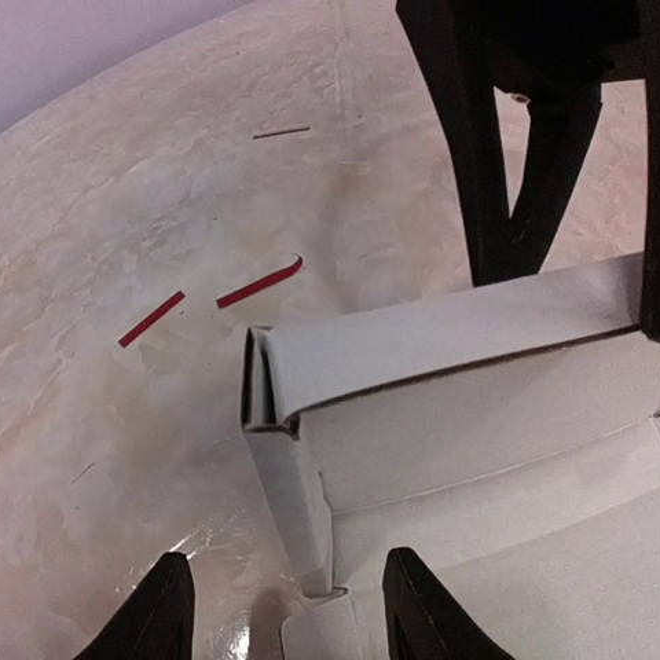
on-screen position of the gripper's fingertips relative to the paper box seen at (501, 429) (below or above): below
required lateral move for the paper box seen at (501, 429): right
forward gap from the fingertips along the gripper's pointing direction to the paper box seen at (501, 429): 3.0 centimeters
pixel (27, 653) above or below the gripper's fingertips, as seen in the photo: below
